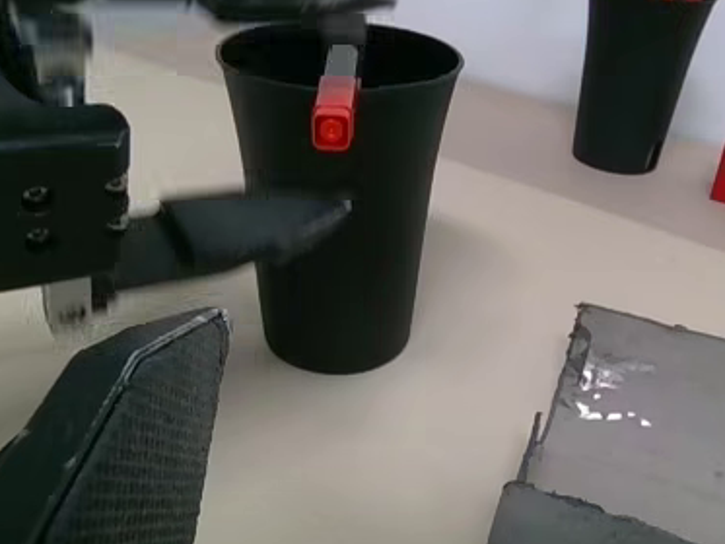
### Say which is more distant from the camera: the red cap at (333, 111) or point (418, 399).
point (418, 399)

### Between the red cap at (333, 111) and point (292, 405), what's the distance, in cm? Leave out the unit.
13.7

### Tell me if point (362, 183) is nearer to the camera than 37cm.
Yes.

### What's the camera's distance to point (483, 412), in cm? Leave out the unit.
27.5

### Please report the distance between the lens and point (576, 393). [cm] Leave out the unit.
27.7

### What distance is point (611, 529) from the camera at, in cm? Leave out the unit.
18.3

